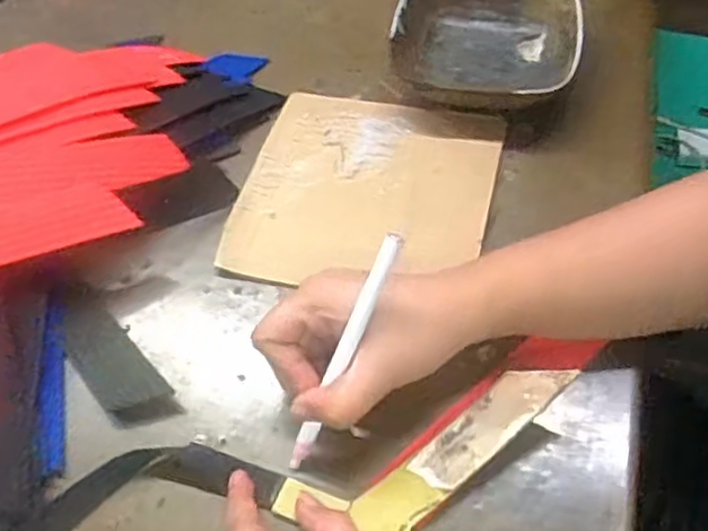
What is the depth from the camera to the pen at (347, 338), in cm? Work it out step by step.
Opposite edges: (396, 235), (292, 469)
Actual size across the view ~ 12.4 cm
Size in pixels = sqrt((396 - 292)**2 + (469 - 235)**2) = 256 px
Focal length ~ 730 px
Distance = focal length * actual size / size in pixels = 730 * 12.4 / 256 = 35.4 cm
